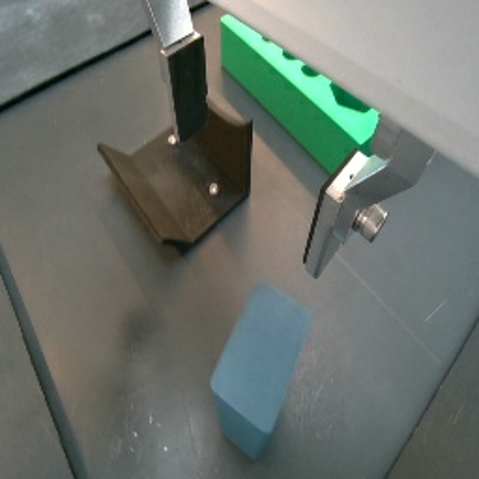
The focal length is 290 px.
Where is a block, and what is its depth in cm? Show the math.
Location: (251, 377)
Edge pixels: (221, 357), (288, 381)
Size in pixels = √((288 - 221)² + (381 - 357)²) = 71 px
Physical size ≈ 3.2 cm
Distance = focal length × physical size / size in pixels = 290 × 3.2 / 71 = 13.1 cm
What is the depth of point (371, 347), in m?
0.24
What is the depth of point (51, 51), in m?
0.39
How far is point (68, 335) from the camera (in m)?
0.25
